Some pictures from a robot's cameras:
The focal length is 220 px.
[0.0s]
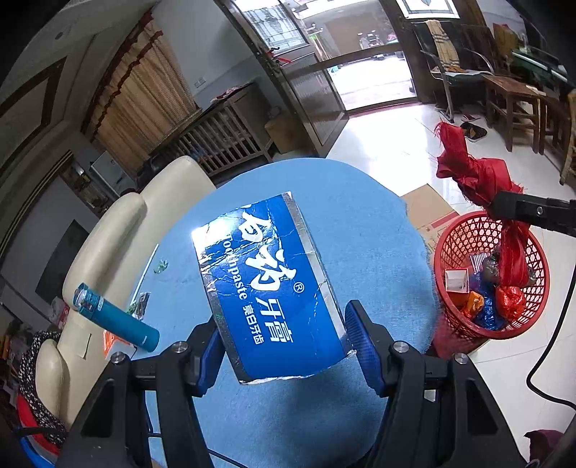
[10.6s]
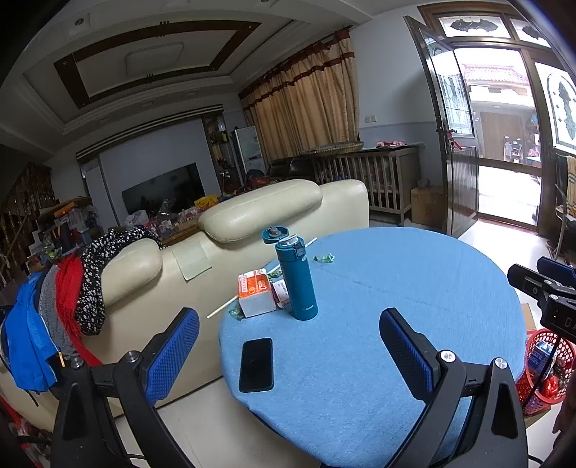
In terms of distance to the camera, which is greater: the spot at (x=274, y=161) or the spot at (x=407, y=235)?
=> The spot at (x=274, y=161)
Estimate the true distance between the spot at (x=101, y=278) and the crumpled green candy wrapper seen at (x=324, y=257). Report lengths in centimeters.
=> 77.8 cm
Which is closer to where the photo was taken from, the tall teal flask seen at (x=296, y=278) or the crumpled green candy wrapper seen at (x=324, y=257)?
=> The tall teal flask
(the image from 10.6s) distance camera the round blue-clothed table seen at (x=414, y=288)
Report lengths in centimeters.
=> 52.8 cm
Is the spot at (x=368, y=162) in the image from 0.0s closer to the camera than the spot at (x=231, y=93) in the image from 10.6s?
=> Yep
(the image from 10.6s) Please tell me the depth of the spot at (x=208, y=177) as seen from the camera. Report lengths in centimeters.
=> 447.9 cm
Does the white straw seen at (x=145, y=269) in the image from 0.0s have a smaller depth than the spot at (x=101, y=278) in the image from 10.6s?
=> Nope
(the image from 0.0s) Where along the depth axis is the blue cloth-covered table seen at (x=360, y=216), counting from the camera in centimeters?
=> 37.6 cm
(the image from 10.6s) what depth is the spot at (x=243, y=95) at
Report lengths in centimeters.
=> 422.0 cm
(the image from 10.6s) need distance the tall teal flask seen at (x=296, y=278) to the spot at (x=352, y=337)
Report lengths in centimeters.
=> 18.5 cm
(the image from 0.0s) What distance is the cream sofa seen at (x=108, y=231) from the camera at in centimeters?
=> 61.9 cm
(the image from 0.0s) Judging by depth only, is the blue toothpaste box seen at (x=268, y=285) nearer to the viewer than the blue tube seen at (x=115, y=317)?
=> Yep
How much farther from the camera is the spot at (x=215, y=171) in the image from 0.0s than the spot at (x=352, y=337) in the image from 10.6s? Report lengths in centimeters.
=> 194.5 cm
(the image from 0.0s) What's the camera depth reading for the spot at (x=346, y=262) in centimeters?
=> 33.3 cm
